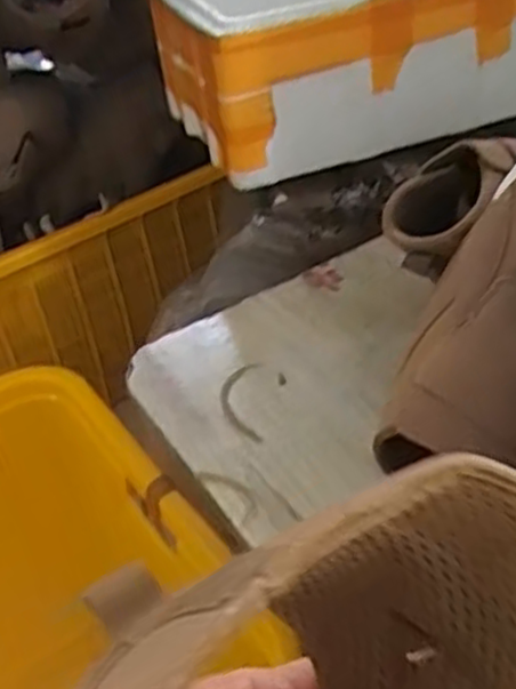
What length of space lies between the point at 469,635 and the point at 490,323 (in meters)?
0.294

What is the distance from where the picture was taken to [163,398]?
65.3 cm

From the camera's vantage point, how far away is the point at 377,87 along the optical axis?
32.09 inches

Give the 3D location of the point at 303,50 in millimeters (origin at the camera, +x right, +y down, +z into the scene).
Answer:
(43, -278, 758)

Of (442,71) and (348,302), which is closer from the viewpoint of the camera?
(348,302)

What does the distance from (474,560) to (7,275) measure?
1040 millimetres

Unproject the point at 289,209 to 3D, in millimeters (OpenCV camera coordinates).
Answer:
(36, -155, 929)

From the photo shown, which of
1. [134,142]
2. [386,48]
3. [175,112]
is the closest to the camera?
[386,48]

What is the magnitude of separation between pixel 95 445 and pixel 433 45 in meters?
0.590

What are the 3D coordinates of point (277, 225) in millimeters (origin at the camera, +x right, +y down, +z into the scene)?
(23, -137, 933)

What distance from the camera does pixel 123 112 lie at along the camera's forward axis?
3.775 feet

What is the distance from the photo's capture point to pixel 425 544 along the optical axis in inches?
9.43

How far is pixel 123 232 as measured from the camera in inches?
49.90

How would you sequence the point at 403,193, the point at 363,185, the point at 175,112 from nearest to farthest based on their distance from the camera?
the point at 403,193 → the point at 363,185 → the point at 175,112

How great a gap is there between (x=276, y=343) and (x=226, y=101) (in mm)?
245

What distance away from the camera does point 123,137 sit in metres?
1.196

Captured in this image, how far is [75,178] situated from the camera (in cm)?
122.8

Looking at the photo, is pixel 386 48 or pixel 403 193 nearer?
pixel 403 193

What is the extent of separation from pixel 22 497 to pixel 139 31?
0.647 m

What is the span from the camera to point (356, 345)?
0.686 m

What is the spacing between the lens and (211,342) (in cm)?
68.5

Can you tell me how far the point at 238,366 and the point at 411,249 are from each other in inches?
6.88

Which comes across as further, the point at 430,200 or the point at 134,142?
the point at 134,142
